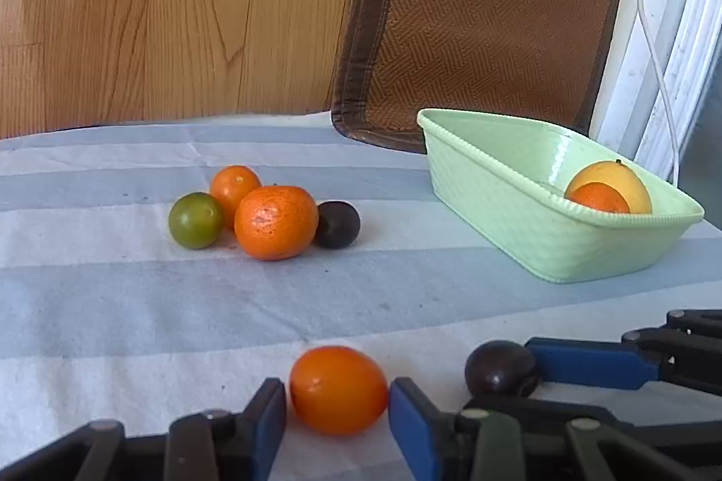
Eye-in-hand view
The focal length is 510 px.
**Question:** How wide does the green fruit measure?
**Answer:** Approximately 2.7 cm.

**Question:** whats closer to the camera the green fruit or the small orange
**Answer:** The nearer one is the small orange.

